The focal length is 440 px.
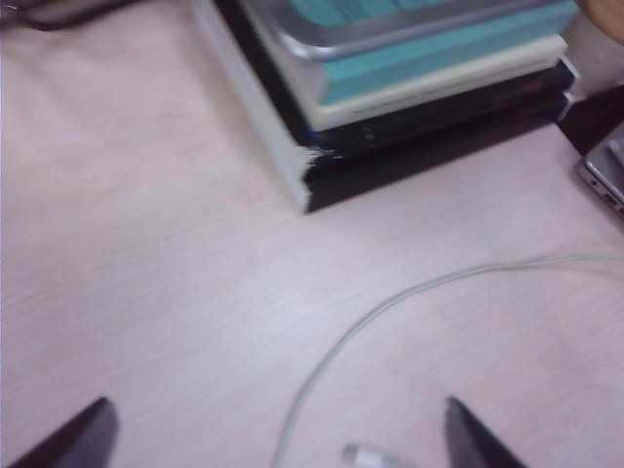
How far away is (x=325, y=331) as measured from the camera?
31.0 centimetres

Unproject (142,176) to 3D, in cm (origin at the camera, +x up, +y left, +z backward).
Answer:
(4.3, 13.0, -32.6)

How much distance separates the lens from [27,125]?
32.3 centimetres

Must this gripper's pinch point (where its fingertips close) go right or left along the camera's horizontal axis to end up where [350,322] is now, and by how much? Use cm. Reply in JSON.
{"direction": "right", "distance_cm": 3.1}

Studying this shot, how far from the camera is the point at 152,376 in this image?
0.899 ft

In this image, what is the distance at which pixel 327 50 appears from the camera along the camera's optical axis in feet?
0.910

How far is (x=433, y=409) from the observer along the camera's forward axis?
303 millimetres

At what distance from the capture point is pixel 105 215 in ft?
1.012

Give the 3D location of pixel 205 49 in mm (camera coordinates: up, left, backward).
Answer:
(163, 101, -389)

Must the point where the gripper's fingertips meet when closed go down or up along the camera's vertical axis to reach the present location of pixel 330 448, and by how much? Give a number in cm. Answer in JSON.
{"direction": "down", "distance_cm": 9.6}

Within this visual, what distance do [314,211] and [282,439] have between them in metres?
0.163

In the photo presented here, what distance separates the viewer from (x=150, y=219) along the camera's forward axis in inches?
12.39

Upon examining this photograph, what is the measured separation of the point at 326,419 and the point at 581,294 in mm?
241

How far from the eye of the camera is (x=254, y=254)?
12.66 inches

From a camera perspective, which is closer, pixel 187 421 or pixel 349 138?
pixel 187 421

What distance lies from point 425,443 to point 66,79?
37.4 cm

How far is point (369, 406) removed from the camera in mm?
295

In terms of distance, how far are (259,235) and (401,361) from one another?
136 millimetres

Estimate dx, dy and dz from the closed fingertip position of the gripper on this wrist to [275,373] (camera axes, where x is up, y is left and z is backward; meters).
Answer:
(-0.053, 0.020, -0.196)

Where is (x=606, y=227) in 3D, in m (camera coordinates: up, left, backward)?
(0.007, -0.264, -0.409)

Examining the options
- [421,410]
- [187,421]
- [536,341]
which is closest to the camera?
[187,421]

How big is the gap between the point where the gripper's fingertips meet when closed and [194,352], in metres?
0.207

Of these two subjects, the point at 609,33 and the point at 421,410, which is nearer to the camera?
the point at 421,410

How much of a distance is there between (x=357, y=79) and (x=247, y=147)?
0.111 m

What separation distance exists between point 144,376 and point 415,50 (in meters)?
0.278

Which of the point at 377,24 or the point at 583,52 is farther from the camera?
the point at 583,52

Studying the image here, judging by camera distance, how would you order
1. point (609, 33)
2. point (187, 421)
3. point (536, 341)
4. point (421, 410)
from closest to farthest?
point (187, 421) < point (421, 410) < point (536, 341) < point (609, 33)
